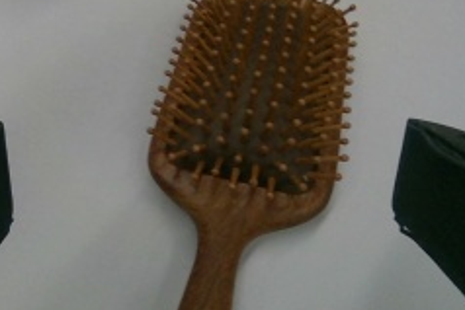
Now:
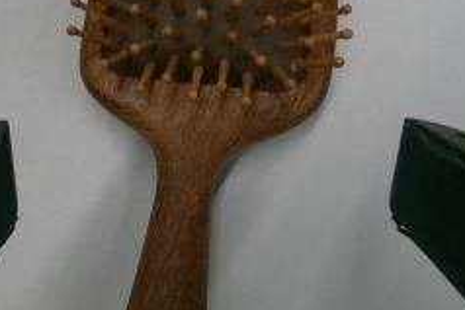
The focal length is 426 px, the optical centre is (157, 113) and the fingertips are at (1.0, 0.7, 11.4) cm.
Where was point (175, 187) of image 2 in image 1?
[210, 255]
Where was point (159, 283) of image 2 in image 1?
out of view
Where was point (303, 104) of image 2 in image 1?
[311, 205]
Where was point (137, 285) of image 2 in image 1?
out of view
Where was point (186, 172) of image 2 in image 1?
[220, 245]
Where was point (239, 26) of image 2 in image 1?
[268, 143]
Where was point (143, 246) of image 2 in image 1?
[181, 299]
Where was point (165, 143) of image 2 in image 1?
[206, 221]
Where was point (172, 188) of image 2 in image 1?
[209, 255]
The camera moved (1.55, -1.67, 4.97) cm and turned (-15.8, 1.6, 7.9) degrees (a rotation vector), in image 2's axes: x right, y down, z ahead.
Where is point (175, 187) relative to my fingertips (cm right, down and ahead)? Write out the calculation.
Match in image 1: (210, 255)
Lens distortion: small
Corrected for the turn = (210, 255) rotated by (15.8, -1.6, -7.9) degrees = (206, 125)
Shift in y = 125 - 187 = -62 px
Pixels from centre = 125 - 113 = 12 px
Depth = (focal length * move down - pixels from centre * move ahead) / shift = (426 * (-1.67) - 12 * 4.97) / (-62) = (-711.42 - 59.64) / (-62) = -771.06 / (-62) = 12.4 cm
Right of the camera = (x - centre x) * depth / focal length = (175 - 157) * 12.4 / 426 = 0.5 cm
Down from the camera = (y - centre y) * depth / focal length = (187 - 113) * 12.4 / 426 = 2.2 cm
Offset = (right, down, depth) - fingertips = (0.5, 2.2, 12.4) - (1.0, 0.7, 11.4) = (-0.5, 1.5, 1.0) cm
Is that point where the fingertips would close? maybe
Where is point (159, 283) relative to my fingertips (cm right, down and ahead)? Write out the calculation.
Match in image 1: out of view, so can't triangulate
Depth: about 12.1 cm
Right of the camera = (x - centre x) * depth / focal length = (159 - 157) * 12.1 / 426 = 0.1 cm
Down from the camera = (y - centre y) * depth / focal length = (283 - 113) * 12.1 / 426 = 4.8 cm
Offset = (right, down, depth) - fingertips = (0.1, 4.8, 12.1) - (1.0, 0.7, 11.4) = (-0.9, 4.1, 0.7) cm
Is that point where the fingertips would close? no
